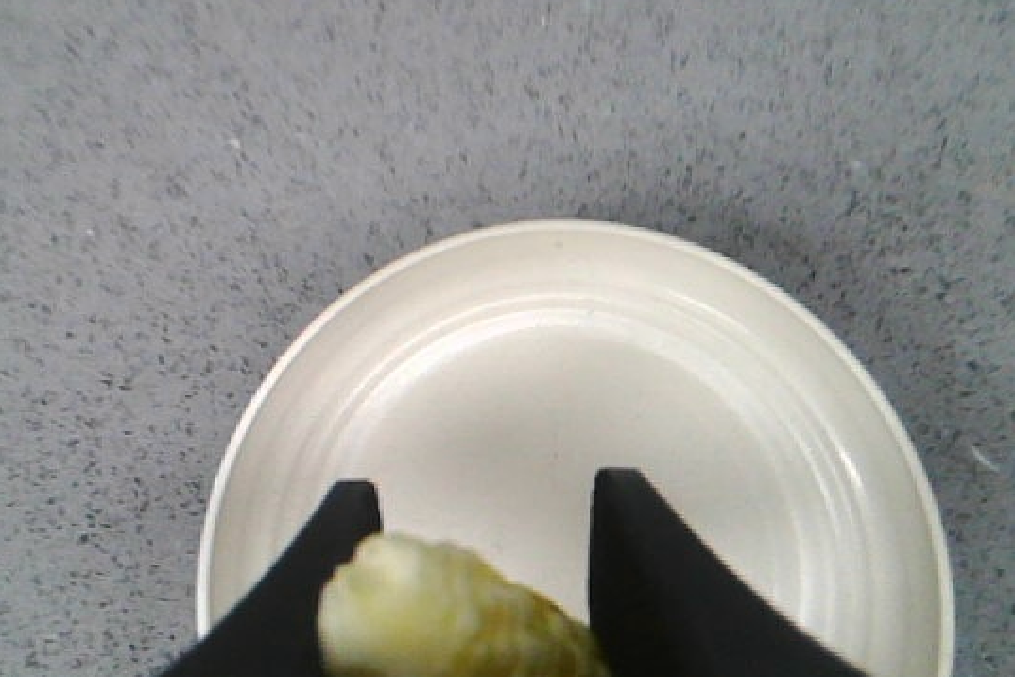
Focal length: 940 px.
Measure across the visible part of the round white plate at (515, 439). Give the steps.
True size ≈ 18.4 cm
Edges: (246, 411), (926, 483)
Apparent size = √((926 − 246)² + (483 − 411)²) = 684 px
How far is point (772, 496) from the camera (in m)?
0.27
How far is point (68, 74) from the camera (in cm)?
33.0
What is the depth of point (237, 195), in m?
0.31
